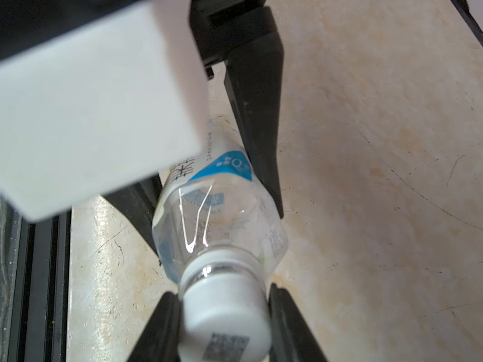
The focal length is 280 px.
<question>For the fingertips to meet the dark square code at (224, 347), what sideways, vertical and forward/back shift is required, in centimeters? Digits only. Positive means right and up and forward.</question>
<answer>(0.0, -0.1, -1.2)</answer>
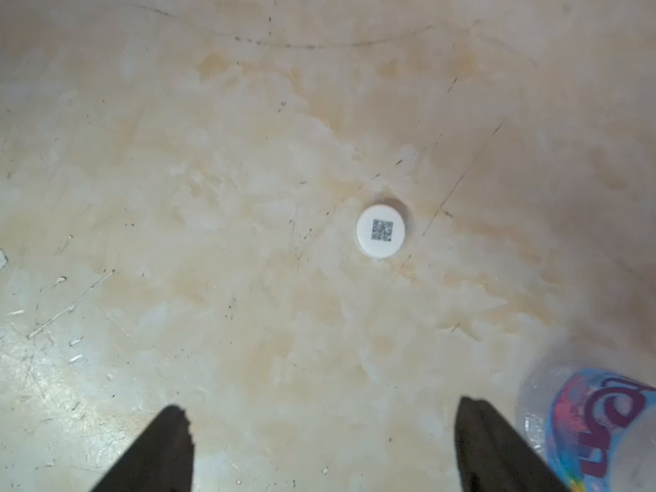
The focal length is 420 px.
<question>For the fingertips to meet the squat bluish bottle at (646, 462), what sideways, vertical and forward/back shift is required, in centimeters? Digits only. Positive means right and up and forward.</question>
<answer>(12.0, -6.8, 3.6)</answer>
